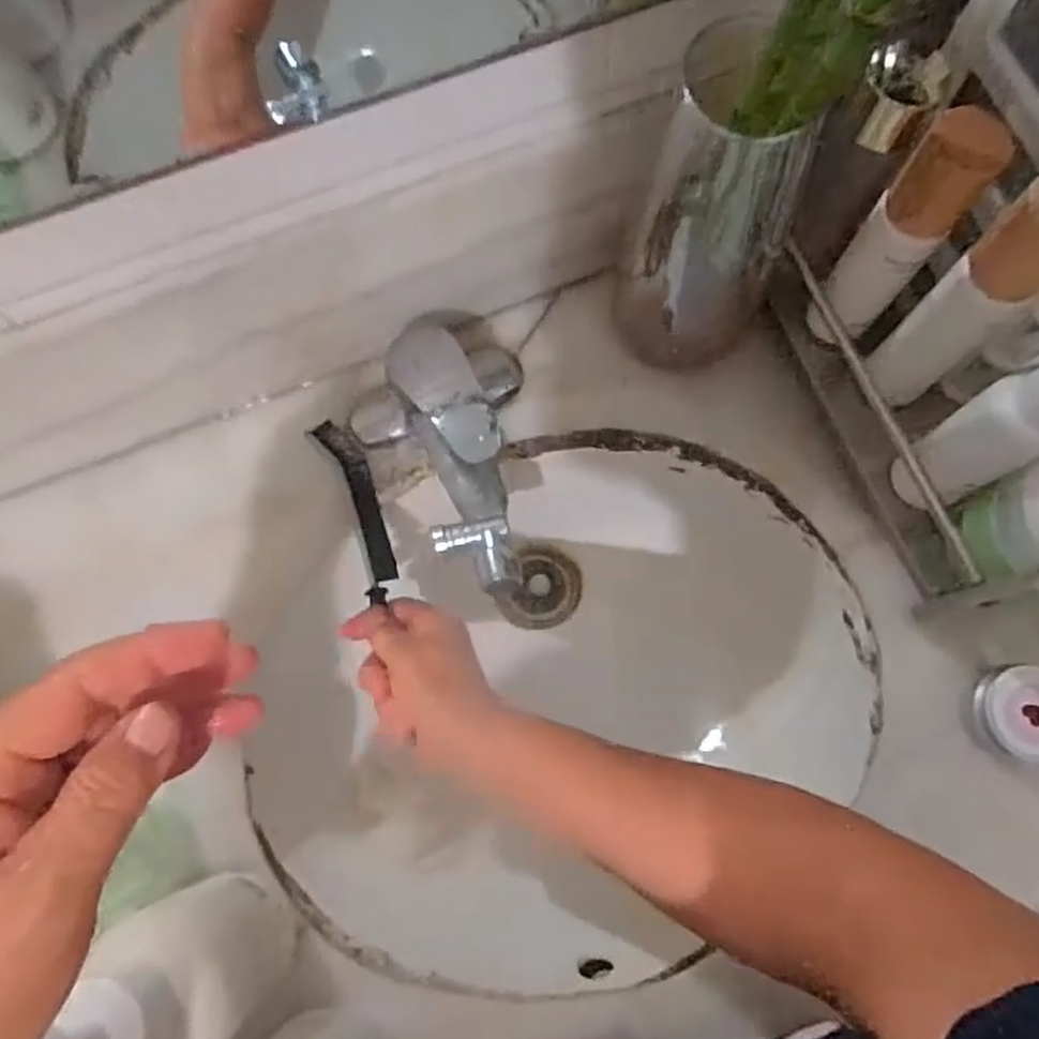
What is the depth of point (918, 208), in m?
0.387
